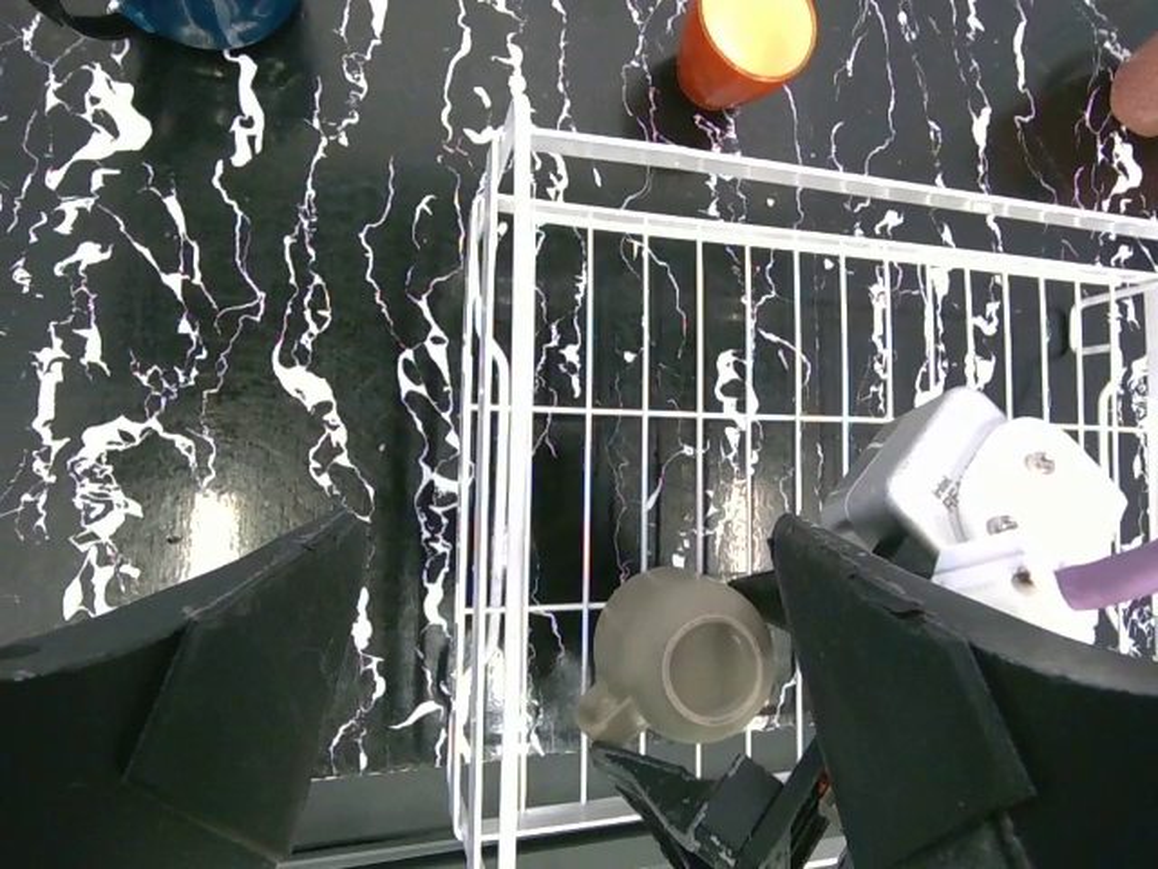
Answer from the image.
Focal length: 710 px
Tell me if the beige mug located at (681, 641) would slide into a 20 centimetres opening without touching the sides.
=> yes
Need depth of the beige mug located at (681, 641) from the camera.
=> approx. 25.8 centimetres
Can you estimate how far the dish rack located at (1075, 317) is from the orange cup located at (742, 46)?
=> approx. 29.1 centimetres
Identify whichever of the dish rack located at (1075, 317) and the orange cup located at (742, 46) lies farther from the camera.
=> the dish rack
